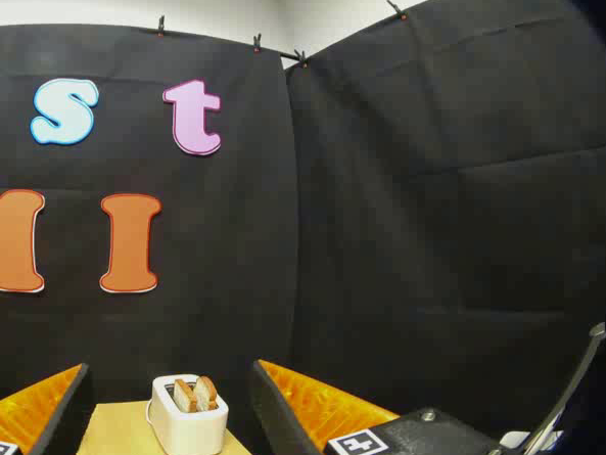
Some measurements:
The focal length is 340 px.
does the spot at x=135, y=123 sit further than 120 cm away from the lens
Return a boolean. False
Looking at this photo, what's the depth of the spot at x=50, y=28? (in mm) 610 mm, roughly.
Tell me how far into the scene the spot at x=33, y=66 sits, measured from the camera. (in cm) Roughly 58.7 cm from the viewpoint.
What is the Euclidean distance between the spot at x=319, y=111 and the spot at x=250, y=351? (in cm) roughly 94.3 cm
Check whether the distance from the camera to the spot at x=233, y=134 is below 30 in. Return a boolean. False
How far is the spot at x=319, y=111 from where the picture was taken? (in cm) About 112.5 cm.
